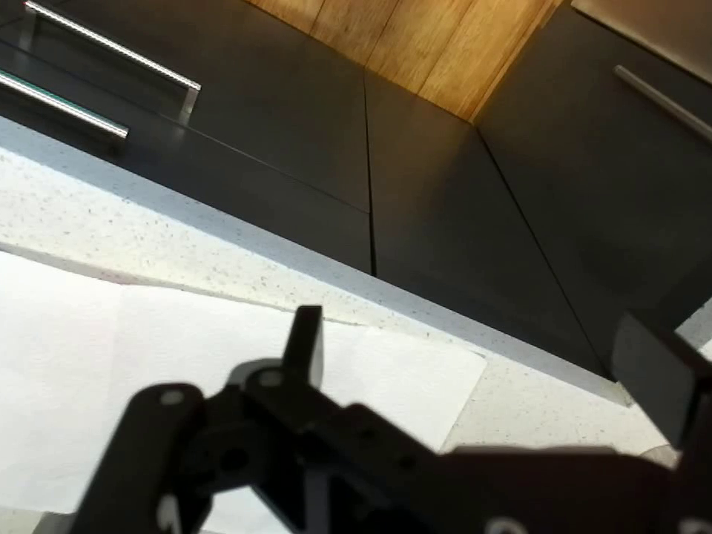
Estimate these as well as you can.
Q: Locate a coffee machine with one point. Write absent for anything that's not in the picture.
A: absent
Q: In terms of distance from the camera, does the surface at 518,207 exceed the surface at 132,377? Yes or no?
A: yes
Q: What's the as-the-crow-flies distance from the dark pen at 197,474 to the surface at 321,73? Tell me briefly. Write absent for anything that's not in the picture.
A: absent
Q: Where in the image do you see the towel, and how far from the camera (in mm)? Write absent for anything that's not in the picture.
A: 37,356, 437 millimeters
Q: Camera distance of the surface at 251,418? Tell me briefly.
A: Roughly 112 millimeters.
